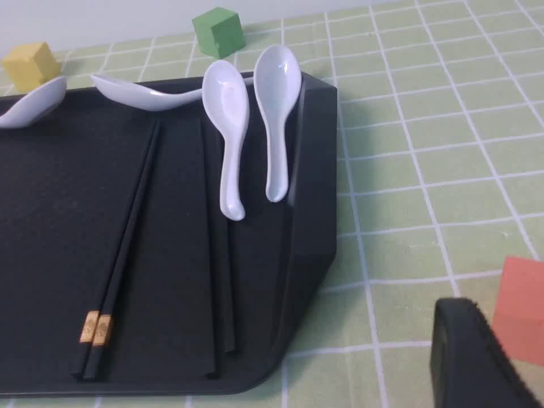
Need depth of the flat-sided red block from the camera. 22.5 centimetres
